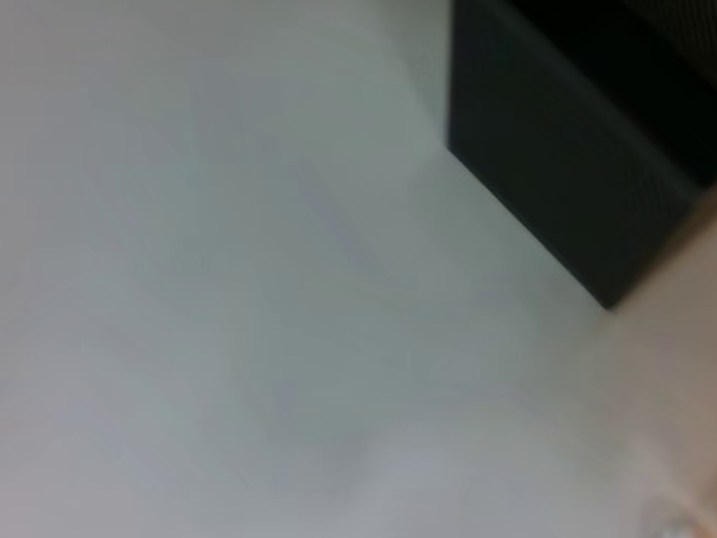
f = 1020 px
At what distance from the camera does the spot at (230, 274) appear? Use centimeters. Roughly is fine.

Depth: 30 centimetres.

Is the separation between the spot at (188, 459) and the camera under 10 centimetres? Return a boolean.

false

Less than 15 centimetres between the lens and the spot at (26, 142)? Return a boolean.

false

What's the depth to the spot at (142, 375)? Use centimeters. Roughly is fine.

Maybe 29 centimetres.

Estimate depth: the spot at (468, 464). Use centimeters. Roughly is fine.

Around 28 centimetres.

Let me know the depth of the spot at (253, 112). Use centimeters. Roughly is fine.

Estimated at 31 centimetres.

